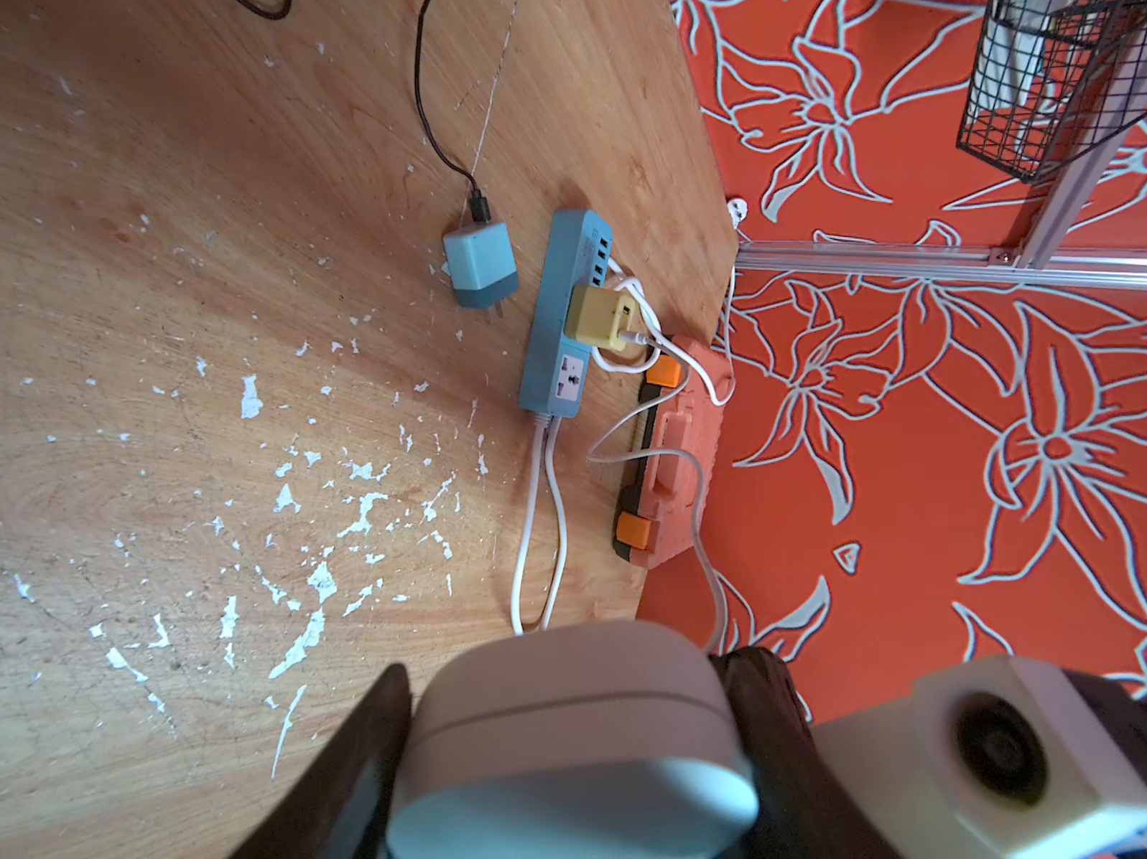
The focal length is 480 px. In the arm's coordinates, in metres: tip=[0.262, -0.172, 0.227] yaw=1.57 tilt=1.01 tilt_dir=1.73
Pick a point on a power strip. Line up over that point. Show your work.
Power strip: pixel (579, 238)
Going straight down, the gripper lands at: (145, 451)
Offset right in the image ≈ 0.289 m
Offset up in the image ≈ 0.076 m
Image right, in the arm's axes = (cos(yaw), sin(yaw)) = (cos(1.57), sin(1.57)) = (0.001, 1.000)
Image up, in the arm's axes = (-sin(yaw), cos(yaw)) = (-1.000, 0.001)
Move = offset right × image right + offset up × image up = 0.289 × (0.001, 1.000) + 0.076 × (-1.000, 0.001) = (-0.076, 0.289) m
New position = tip + move = (0.262, -0.172) + (-0.076, 0.289) = (0.186, 0.117) m
Distance to move = √((-0.076)² + 0.289²) = 0.299 m
Lined up already (within 0.02 m)? 0.299 ≥ 0.02, so no
